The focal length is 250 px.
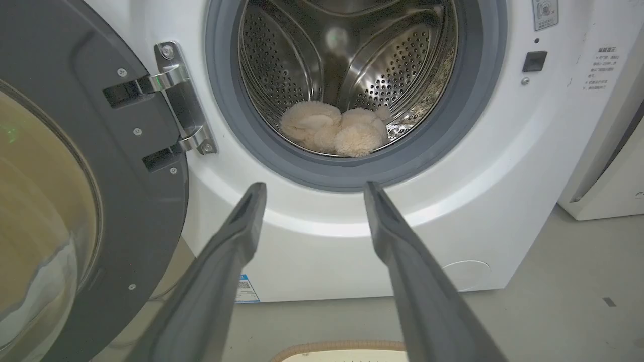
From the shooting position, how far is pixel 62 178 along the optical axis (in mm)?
209

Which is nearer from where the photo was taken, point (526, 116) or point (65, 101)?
point (65, 101)

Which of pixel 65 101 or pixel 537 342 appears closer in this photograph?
pixel 65 101

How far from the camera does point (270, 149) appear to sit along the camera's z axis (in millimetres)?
348

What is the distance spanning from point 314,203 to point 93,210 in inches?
10.68

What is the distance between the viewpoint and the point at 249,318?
0.553m

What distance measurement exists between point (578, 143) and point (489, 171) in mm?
111

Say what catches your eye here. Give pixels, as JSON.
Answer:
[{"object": "drum", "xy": [351, 60]}]

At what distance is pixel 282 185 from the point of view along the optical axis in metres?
0.383

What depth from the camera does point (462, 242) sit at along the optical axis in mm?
417

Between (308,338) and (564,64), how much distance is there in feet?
1.972

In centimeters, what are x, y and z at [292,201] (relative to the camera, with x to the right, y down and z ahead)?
(-4.3, 4.3, 40.1)

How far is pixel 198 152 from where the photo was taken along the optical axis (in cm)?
34.6

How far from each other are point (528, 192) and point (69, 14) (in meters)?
0.561

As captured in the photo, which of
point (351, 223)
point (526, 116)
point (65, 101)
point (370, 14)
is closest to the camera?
point (65, 101)

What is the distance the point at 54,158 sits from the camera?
8.06 inches

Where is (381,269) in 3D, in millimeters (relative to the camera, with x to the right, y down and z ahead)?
(120, 181, 471)

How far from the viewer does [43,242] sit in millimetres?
170
